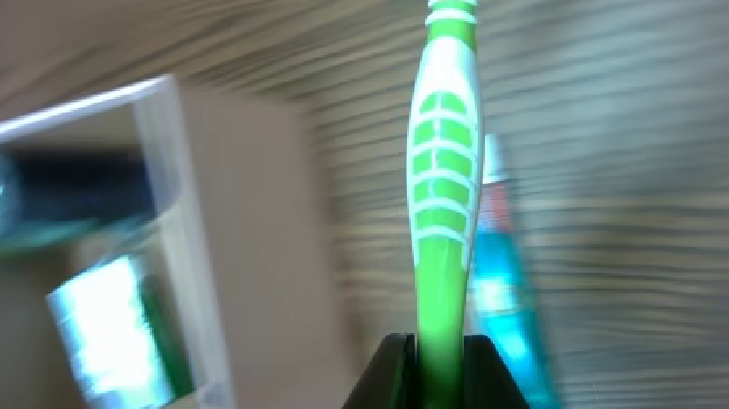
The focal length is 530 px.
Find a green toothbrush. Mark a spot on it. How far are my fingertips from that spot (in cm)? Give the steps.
Where the fingertips would meet: at (432, 366), depth ≈ 9.5 cm
Green toothbrush: at (443, 154), depth ≈ 8.6 cm
Ahead = object depth - fingertip depth = 8.6 - 9.5 = -0.9 cm
Right of the fingertips ≈ 0.2 cm
Down from the fingertips ≈ -3.8 cm
Straight-line distance = √(ahead² + right² + down²) = √((-0.9)² + 0.2² + (-3.8)²) = 3.9 cm
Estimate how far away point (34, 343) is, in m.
0.301
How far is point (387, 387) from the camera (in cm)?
7.3
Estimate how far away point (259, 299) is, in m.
0.216
